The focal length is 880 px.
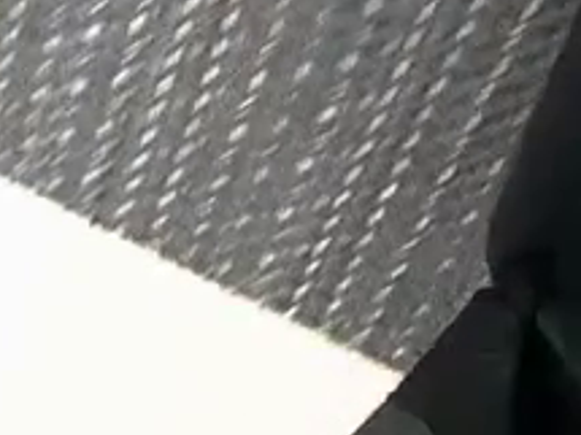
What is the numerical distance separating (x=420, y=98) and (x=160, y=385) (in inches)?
3.48

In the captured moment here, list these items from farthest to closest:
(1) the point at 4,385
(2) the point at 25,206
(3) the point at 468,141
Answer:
(1) the point at 4,385 → (2) the point at 25,206 → (3) the point at 468,141

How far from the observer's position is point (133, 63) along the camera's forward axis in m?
0.156

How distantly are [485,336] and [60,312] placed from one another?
0.410ft

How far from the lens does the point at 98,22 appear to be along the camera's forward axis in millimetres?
154

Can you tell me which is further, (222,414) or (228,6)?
(222,414)

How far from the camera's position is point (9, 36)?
163mm

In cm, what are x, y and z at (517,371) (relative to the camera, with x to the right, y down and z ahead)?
(2.1, 1.4, 7.8)

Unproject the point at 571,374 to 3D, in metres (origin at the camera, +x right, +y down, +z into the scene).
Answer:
(0.025, 0.014, 0.077)

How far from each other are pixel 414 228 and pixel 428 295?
0.044 ft

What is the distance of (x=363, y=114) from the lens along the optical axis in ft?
0.476

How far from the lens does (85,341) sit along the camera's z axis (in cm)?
19.4

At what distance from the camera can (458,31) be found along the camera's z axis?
13.3 cm

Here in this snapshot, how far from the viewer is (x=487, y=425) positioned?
0.220 feet

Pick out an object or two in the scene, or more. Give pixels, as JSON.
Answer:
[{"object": "placemat", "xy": [301, 1]}]

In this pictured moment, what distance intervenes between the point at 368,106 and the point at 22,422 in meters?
0.116

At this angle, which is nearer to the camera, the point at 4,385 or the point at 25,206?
the point at 25,206

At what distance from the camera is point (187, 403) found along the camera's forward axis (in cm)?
19.2
